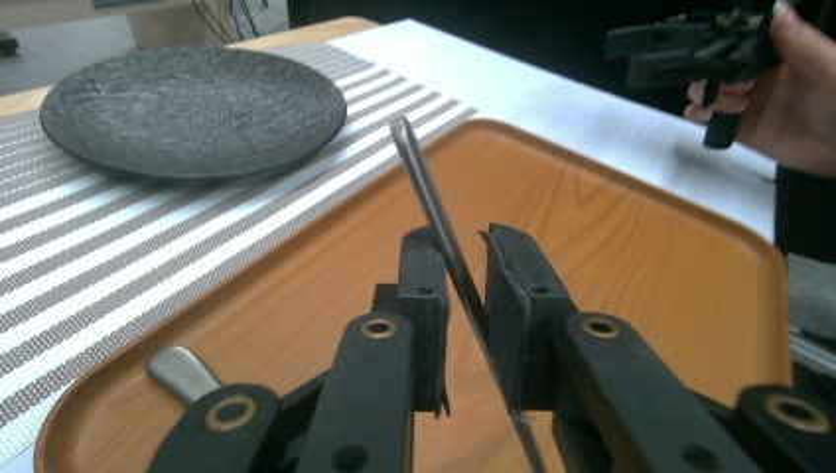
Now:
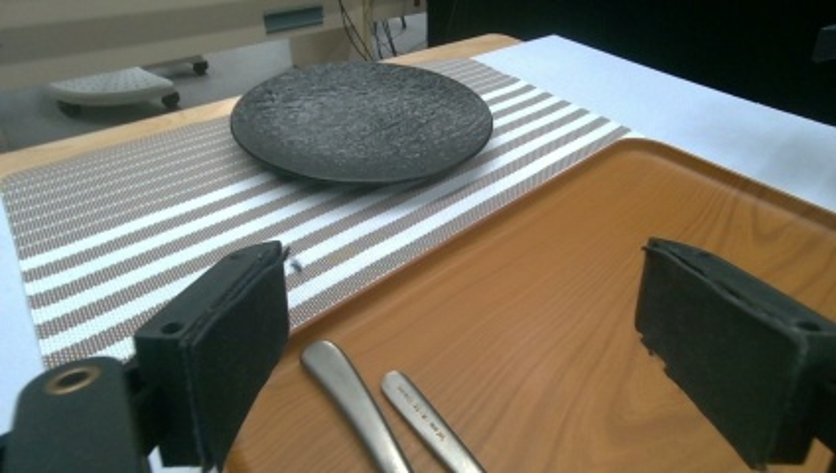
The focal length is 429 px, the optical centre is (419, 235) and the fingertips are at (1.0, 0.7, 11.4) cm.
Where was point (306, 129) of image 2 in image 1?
[143, 122]
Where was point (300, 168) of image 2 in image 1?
[136, 166]
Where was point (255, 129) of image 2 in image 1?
[76, 124]
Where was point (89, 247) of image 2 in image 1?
out of view
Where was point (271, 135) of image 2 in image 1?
[97, 130]
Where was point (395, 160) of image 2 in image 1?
[246, 152]
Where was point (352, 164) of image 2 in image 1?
[198, 159]
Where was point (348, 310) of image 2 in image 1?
[196, 313]
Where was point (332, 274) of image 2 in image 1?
[182, 276]
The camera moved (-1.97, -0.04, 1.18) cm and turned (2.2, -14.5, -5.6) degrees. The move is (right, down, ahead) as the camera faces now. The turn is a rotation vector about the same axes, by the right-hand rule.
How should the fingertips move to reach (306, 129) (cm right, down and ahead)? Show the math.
Match in image 1: (143, 122)
Lens distortion: small, but the point shifts too little to triangulate reliably
Depth by eye ≈ 34.2 cm
Right of the camera = (x - centre x) * depth / focal length = (306 - 419) * 34.2 / 429 = -9.0 cm
Down from the camera = (y - centre y) * depth / focal length = (129 - 235) * 34.2 / 429 = -8.5 cm
From the fingertips = (right, down, depth) - fingertips = (-9.0, -8.5, 34.2) - (1.0, 0.7, 11.4) = (-10.0, -9.2, 22.8) cm
Between the fingers? no
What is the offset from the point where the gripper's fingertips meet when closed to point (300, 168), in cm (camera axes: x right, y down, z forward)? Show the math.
Match in image 1: (136, 166)
Lens distortion: small, but the point shifts too little to triangulate reliably
Depth by eye ≈ 28.1 cm
Right of the camera = (x - centre x) * depth / focal length = (300 - 419) * 28.1 / 429 = -7.8 cm
Down from the camera = (y - centre y) * depth / focal length = (168 - 235) * 28.1 / 429 = -4.4 cm
From the fingertips = (right, down, depth) - fingertips = (-7.8, -4.4, 28.1) - (1.0, 0.7, 11.4) = (-8.8, -5.1, 16.7) cm
Between the fingers? no
